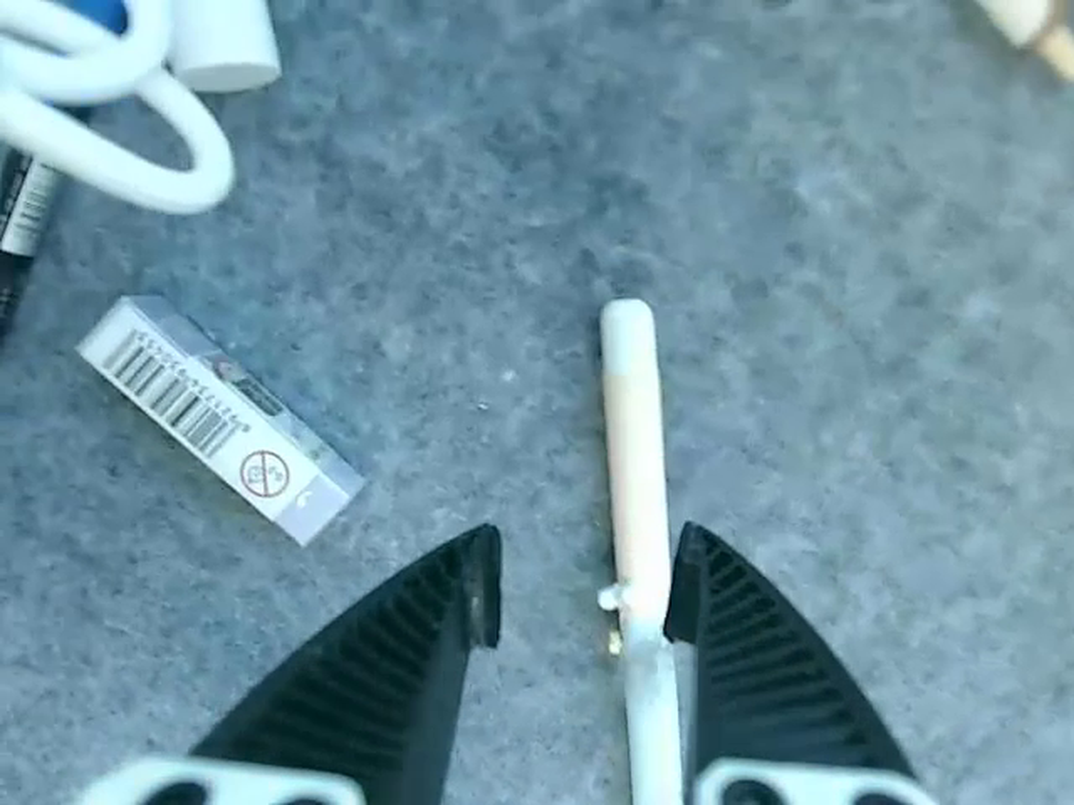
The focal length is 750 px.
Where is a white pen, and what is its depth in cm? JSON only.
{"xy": [633, 440], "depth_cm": 16.6}
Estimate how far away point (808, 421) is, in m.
0.172
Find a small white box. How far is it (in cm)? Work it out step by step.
Location: (220, 421)
Edges: (105, 313), (337, 514)
Size in pixels = √((337 - 105)² + (514 - 313)²) = 307 px
Physical size ≈ 5.8 cm
Depth = focal length · physical size / size in pixels = 750 · 5.8 / 307 = 14.2 cm
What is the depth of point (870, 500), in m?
0.176
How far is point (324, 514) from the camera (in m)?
0.156
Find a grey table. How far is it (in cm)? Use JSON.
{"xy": [839, 252], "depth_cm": 16.6}
